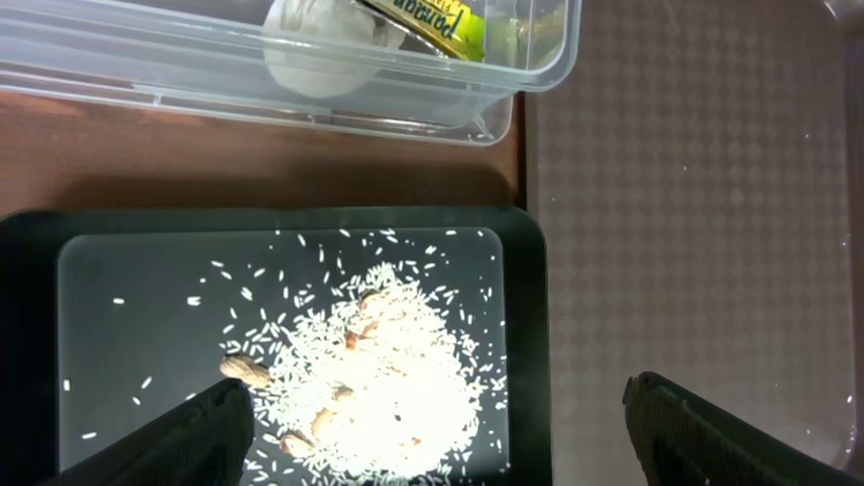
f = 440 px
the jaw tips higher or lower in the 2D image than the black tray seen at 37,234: lower
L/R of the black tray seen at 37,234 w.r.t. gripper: left
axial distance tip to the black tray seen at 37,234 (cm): 11.9
